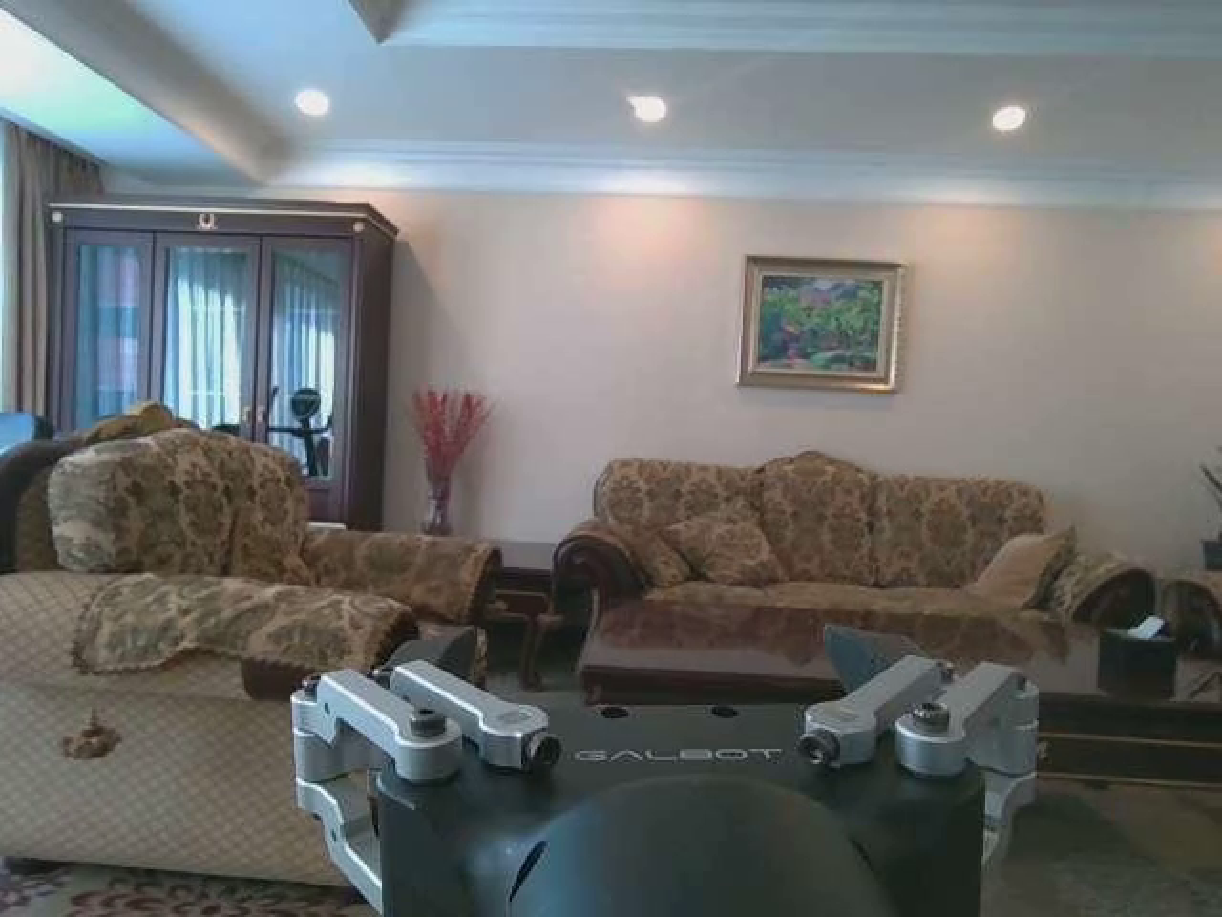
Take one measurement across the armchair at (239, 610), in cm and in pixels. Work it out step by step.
Actual size ≈ 113.6 cm
Edges: (216, 874), (254, 446)
Apparent size = √((254 − 216)² + (874 − 446)²) = 430 px
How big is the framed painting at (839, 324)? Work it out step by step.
Actual size ≈ 80.8 cm
Edges: (740, 320), (902, 328)
Apparent size = √((902 − 740)² + (328 − 320)²) = 162 px
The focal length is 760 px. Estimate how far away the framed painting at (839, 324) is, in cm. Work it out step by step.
Depth = focal length × actual size / apparent size = 760 × 80.8 / 162 = 379.1 cm
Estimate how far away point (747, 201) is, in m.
3.799
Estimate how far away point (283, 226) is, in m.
3.482
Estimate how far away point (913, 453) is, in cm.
378.5
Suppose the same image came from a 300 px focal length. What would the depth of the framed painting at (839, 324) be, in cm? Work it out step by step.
Depth = focal length × actual size / apparent size = 300 × 80.8 / 162 = 149.6 cm
